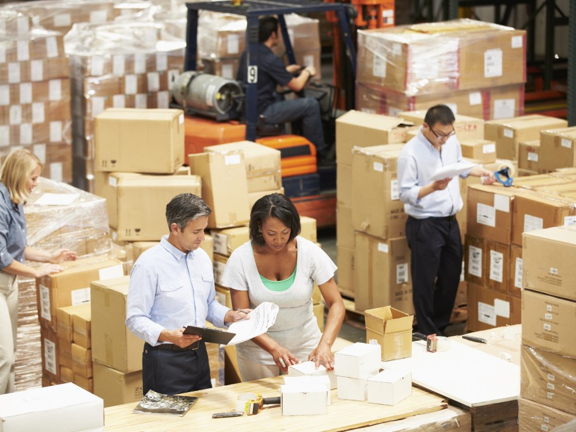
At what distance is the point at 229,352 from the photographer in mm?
9770

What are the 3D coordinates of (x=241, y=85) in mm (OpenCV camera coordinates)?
(-444, -1254, 14633)

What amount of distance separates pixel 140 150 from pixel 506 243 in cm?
296

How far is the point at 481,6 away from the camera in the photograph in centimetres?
2588

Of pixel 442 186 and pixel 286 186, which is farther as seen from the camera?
pixel 286 186

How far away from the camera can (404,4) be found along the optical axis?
108 feet

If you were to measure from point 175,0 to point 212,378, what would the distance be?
9.78 meters

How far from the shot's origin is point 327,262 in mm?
7564

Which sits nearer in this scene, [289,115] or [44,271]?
[44,271]

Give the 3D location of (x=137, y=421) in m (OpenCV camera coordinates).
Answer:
(-0.66, 0.91, 6.71)

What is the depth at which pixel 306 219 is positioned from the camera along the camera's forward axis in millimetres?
11267

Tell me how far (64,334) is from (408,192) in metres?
2.76

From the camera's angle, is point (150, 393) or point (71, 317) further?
point (71, 317)

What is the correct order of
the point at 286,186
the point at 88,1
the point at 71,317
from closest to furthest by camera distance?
the point at 71,317 → the point at 286,186 → the point at 88,1

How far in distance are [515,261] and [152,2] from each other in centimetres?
897

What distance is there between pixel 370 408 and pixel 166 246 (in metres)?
1.22

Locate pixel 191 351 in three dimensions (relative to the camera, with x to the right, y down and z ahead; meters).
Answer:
(-0.47, 0.66, 7.36)

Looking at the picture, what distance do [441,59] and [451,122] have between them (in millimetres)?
3731

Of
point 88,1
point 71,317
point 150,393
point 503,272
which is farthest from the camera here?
point 88,1

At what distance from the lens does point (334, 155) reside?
16.3 m

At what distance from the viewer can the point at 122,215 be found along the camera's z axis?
1082cm

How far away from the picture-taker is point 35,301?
10.6 metres

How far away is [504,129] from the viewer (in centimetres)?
1329
